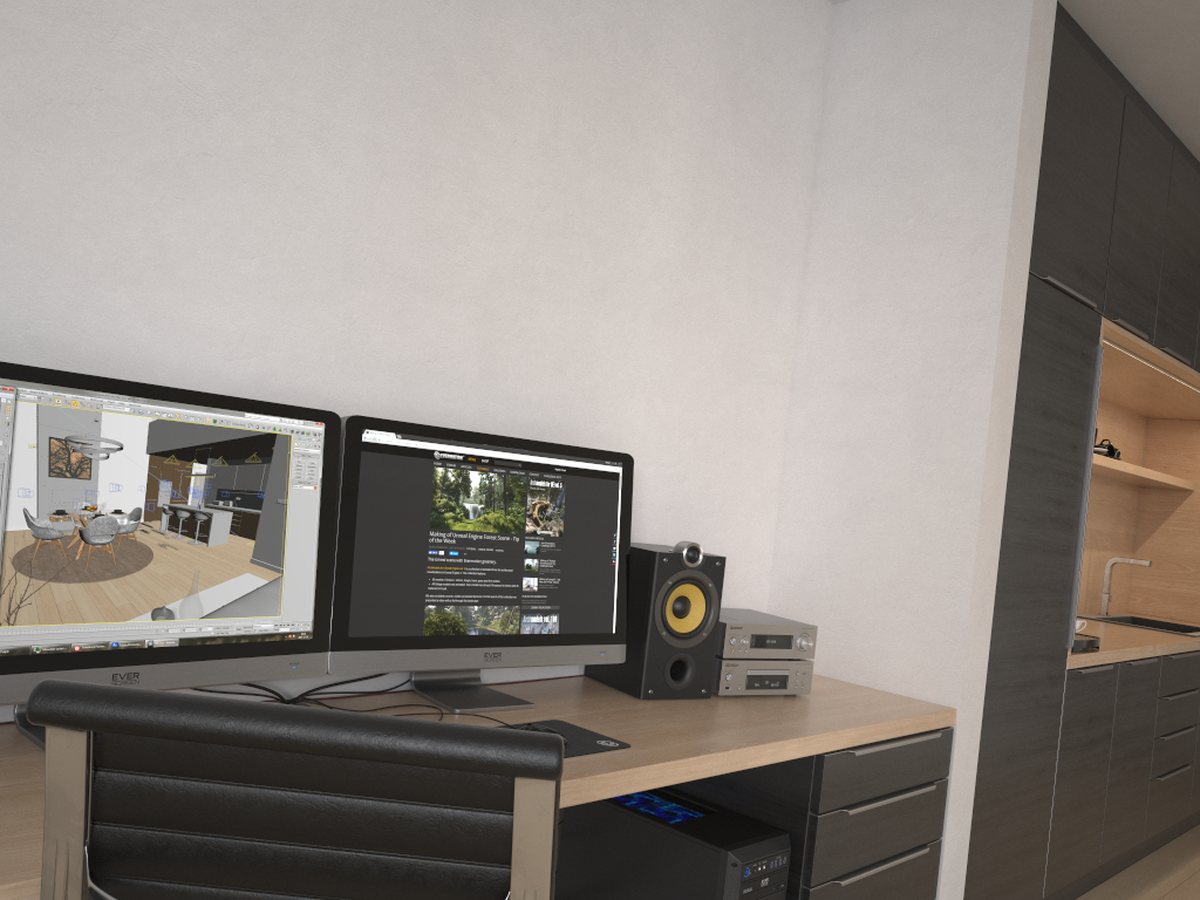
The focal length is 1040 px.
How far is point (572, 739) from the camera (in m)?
1.843
